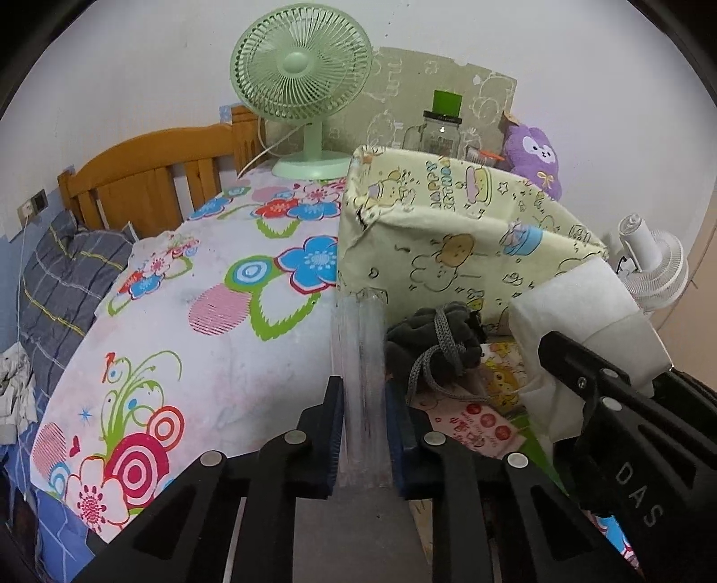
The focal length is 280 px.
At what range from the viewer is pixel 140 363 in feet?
0.515

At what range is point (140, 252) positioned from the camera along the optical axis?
444 millimetres

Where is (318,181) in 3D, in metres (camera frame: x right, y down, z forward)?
(-0.072, -0.221, 0.423)

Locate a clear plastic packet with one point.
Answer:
(361,350)

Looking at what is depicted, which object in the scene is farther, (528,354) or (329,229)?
(329,229)

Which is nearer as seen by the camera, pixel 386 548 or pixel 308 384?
pixel 386 548

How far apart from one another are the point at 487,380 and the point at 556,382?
0.046 metres

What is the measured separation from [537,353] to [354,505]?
0.390ft

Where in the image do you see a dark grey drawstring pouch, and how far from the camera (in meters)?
(435, 337), 0.136 meters

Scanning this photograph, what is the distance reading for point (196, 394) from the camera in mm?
149

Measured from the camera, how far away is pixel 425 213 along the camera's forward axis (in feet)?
0.412

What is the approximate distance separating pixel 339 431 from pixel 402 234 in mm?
95

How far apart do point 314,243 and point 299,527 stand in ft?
0.821

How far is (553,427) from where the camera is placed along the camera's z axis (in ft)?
0.332

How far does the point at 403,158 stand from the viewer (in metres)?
0.232

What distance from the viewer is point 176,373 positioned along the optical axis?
0.157m

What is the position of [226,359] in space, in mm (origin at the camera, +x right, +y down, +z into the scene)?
(-92, 32, 171)

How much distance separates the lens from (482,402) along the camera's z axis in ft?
0.417

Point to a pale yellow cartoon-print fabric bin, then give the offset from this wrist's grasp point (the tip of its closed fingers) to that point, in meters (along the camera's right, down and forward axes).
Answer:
[453, 251], offset (0.050, -0.068, 0.011)

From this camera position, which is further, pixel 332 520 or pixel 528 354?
pixel 528 354
